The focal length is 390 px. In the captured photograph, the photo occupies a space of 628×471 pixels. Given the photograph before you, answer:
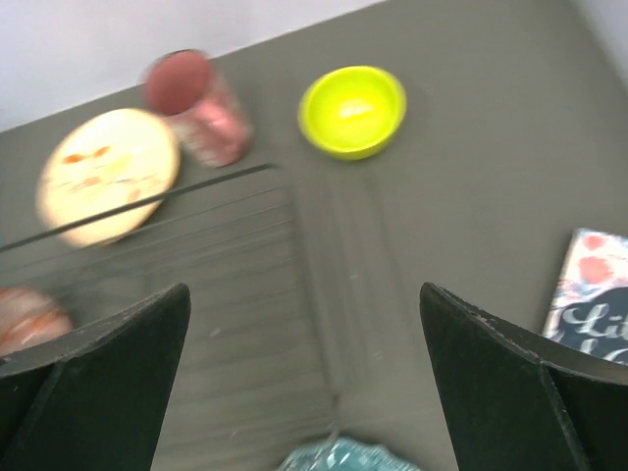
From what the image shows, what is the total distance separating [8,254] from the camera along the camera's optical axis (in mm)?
535

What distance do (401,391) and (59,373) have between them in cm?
35.2

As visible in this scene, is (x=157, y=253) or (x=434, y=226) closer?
(x=434, y=226)

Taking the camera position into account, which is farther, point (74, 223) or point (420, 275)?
point (74, 223)

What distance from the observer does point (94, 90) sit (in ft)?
1.922

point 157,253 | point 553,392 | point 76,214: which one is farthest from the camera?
point 76,214

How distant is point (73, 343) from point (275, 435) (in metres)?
0.346

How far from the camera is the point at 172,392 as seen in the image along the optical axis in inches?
16.59

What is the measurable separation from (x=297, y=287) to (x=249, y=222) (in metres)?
0.104

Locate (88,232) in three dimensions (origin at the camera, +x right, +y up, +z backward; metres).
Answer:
(-0.297, 0.009, -0.503)

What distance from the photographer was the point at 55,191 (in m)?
0.529

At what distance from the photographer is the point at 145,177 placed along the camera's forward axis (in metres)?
0.516

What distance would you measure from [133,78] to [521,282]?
594 mm

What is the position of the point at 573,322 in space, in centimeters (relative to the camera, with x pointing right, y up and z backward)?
(23.1, -7.4, -33.8)

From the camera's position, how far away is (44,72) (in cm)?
54.1

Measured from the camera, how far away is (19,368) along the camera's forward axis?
0.231ft

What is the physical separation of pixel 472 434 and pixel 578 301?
311 millimetres

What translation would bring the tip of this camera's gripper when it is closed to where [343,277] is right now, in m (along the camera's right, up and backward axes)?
(0.036, -0.022, -0.272)

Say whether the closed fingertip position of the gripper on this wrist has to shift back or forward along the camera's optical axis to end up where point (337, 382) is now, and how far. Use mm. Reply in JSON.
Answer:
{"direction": "forward", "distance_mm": 240}

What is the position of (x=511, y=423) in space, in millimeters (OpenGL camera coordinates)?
(43, -40, -82)

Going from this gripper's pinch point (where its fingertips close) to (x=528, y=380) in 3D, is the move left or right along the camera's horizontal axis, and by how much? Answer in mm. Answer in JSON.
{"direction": "right", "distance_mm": 46}

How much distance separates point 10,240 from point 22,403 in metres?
0.617

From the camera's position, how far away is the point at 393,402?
0.371 meters

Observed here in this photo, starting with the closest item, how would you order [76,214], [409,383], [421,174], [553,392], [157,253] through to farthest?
[553,392]
[409,383]
[421,174]
[157,253]
[76,214]

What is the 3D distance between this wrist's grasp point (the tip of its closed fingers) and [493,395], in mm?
77

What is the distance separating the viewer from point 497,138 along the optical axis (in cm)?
43.4
